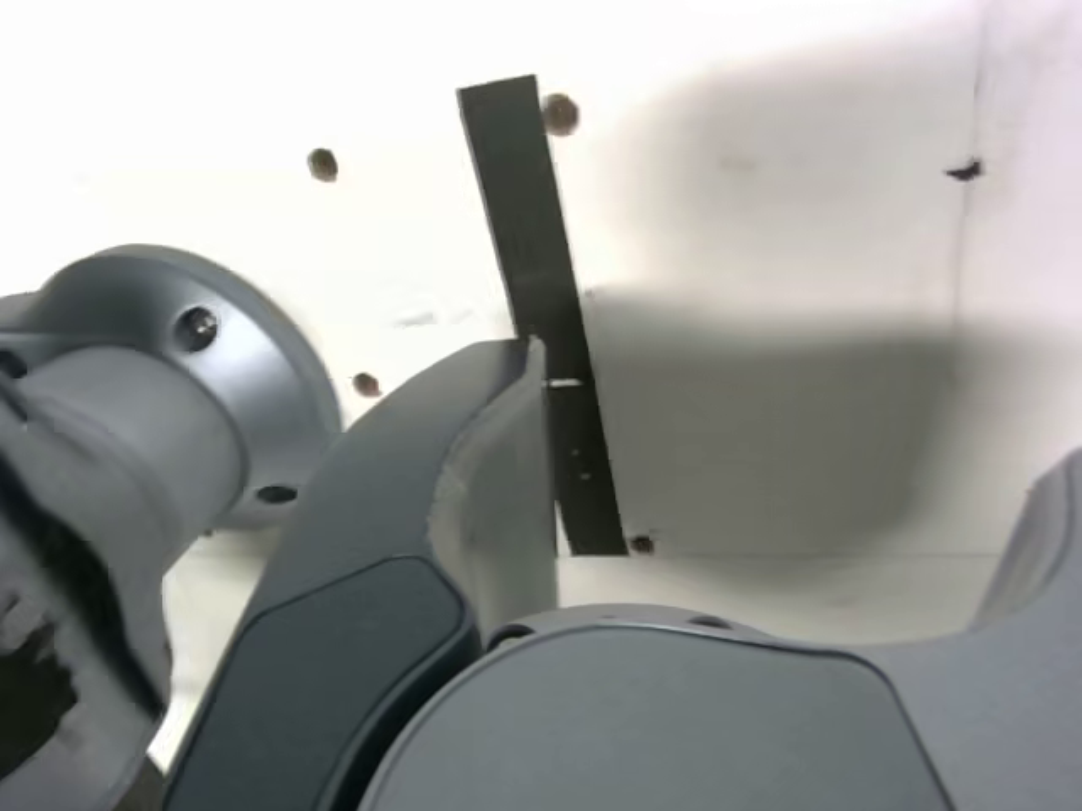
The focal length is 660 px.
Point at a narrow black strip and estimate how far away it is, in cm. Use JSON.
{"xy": [501, 110], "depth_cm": 15.7}
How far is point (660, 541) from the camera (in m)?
0.22
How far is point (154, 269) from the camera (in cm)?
18.9
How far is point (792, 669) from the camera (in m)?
0.06
